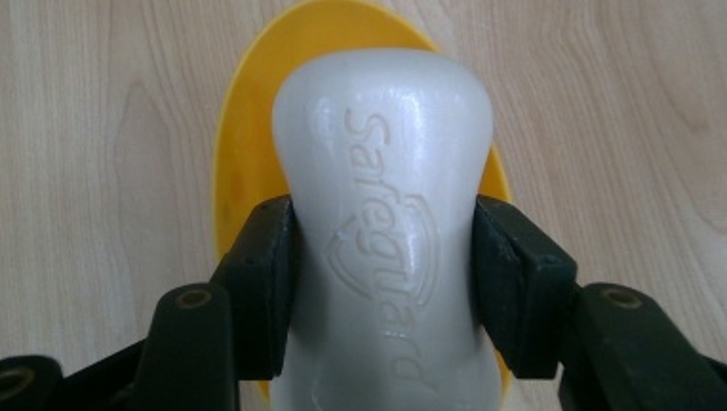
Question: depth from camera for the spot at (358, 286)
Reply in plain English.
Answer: In camera coordinates, the spot at (358, 286) has a depth of 68 mm.

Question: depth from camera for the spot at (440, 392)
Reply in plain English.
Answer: In camera coordinates, the spot at (440, 392) has a depth of 69 mm.

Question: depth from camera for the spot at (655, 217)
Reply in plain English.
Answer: In camera coordinates, the spot at (655, 217) has a depth of 170 mm.

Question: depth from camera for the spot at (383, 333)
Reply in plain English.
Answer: In camera coordinates, the spot at (383, 333) has a depth of 68 mm.

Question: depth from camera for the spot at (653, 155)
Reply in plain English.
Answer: In camera coordinates, the spot at (653, 155) has a depth of 174 mm.

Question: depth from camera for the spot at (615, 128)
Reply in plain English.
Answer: In camera coordinates, the spot at (615, 128) has a depth of 174 mm.

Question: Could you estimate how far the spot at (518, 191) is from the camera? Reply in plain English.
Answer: From the viewpoint of this photo, the spot at (518, 191) is 168 mm away.

